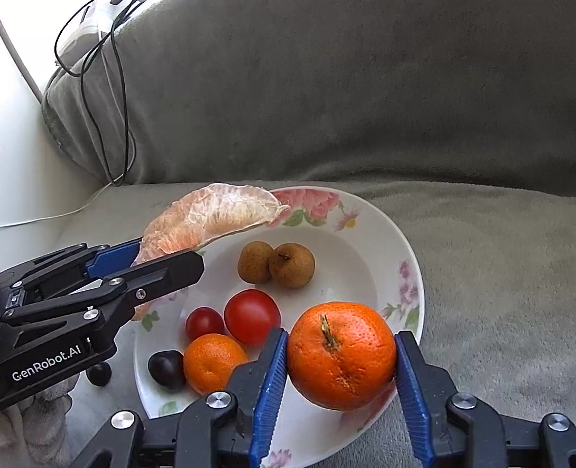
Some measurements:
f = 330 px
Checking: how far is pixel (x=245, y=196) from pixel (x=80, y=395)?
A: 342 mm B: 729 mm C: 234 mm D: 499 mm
C

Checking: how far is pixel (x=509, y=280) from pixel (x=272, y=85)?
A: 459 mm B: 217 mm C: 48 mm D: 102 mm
B

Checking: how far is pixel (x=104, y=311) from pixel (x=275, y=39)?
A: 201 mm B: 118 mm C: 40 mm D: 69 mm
A

